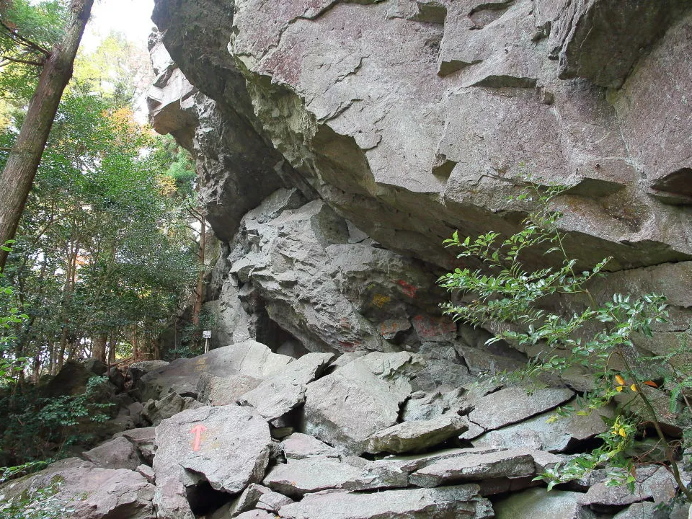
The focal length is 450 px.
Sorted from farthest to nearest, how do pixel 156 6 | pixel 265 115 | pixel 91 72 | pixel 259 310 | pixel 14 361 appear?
pixel 91 72, pixel 259 310, pixel 156 6, pixel 265 115, pixel 14 361

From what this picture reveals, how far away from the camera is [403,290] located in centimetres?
743

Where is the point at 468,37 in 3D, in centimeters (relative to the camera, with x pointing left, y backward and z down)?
(-137, -512, -250)

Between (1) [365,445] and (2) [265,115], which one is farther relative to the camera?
(2) [265,115]

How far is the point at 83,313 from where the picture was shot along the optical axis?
26.6ft

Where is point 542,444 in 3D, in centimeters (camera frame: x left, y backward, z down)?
(-191, -445, 180)

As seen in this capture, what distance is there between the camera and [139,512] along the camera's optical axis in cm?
462

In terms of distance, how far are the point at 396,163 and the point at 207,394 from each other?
4854mm

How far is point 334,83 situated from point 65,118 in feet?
20.5

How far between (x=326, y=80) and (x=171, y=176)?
34.3 ft

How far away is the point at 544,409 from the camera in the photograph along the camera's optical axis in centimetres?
481

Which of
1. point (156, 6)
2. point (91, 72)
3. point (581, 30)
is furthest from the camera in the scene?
point (91, 72)

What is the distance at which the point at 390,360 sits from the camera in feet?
21.3

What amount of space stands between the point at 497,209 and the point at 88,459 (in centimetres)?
594

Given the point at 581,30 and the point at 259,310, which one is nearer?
the point at 581,30

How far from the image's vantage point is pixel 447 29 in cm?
527

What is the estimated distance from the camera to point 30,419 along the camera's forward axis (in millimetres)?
6216

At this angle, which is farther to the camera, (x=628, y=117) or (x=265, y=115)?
(x=265, y=115)

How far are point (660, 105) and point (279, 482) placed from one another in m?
4.90

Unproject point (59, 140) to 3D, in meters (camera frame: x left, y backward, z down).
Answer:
(5.83, -9.16, -2.41)

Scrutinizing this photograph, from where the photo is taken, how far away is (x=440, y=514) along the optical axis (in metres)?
3.57

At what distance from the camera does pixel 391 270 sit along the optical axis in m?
7.39

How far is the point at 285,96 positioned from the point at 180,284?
6.44 metres
